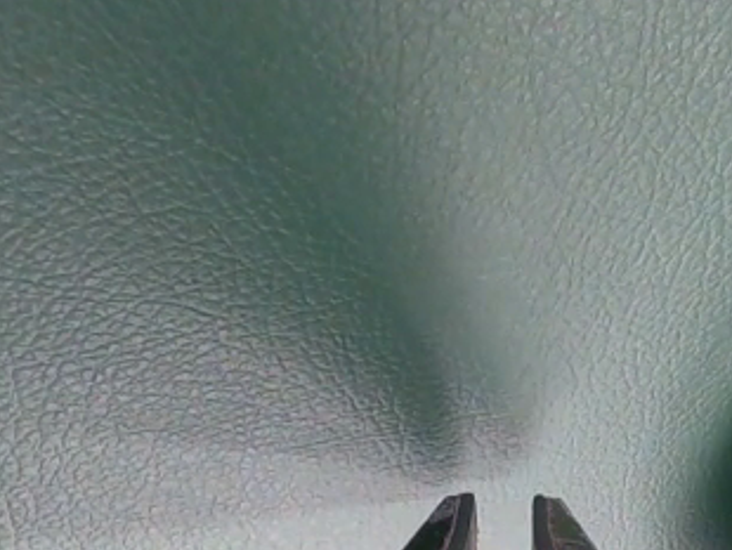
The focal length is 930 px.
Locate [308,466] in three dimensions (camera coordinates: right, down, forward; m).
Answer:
(-0.009, 0.029, 0.140)

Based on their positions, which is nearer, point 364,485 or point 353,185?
point 353,185

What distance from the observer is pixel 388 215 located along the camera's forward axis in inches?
4.46

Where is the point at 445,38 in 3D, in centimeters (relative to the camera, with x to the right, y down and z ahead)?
(0.8, -2.5, 10.0)

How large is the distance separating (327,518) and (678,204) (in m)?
0.07

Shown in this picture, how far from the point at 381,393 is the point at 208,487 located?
0.099 feet

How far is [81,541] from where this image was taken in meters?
0.14

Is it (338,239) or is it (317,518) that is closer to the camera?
(338,239)

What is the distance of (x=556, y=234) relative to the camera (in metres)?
0.12

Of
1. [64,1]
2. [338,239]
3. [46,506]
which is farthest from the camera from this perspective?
[46,506]

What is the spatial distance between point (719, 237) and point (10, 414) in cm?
9.7

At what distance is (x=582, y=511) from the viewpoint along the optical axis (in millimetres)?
161

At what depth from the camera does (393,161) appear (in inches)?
4.28

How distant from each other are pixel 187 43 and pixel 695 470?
0.379 ft

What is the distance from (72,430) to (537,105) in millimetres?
73

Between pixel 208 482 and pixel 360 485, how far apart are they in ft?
0.08

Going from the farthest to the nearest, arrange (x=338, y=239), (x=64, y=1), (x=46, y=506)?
(x=46, y=506) > (x=338, y=239) > (x=64, y=1)

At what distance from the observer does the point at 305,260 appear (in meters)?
0.12

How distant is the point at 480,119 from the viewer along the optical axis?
0.11 m

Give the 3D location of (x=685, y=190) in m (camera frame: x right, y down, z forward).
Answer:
(0.042, -0.011, 0.118)

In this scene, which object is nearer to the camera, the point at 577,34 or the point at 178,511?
the point at 577,34

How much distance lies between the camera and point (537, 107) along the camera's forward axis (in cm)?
10.7

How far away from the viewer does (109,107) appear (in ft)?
0.32
